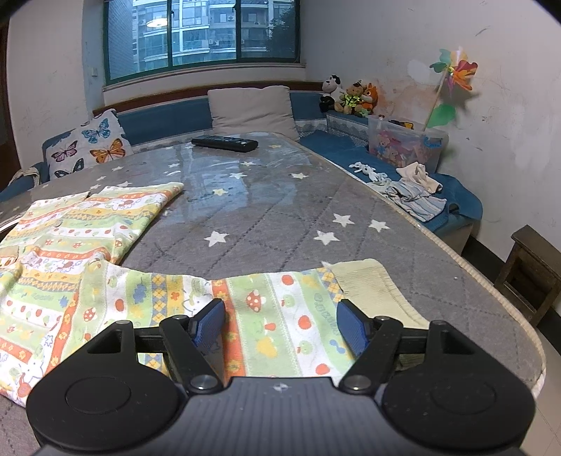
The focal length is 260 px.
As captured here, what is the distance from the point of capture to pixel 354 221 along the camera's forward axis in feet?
0.846

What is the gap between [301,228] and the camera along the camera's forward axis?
9.70 inches

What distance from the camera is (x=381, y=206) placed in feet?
0.940

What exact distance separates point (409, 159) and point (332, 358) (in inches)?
51.41

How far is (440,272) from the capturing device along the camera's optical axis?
0.631ft

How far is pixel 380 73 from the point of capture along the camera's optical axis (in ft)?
4.681

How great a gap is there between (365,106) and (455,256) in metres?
1.777

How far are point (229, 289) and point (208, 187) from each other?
0.201 m

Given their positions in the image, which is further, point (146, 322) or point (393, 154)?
point (393, 154)

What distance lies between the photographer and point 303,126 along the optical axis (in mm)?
1848

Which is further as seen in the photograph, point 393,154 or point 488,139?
point 393,154

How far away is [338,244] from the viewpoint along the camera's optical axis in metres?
0.226

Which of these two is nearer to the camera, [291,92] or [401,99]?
[401,99]

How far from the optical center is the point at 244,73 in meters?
2.138

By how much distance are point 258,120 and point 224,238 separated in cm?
164.2

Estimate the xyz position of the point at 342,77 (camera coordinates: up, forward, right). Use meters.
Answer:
(1.397, 1.828, 0.511)

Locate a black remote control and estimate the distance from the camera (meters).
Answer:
(224, 143), 0.479 meters

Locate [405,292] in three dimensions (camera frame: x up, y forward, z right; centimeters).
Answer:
(-3.7, 17.7, 9.3)
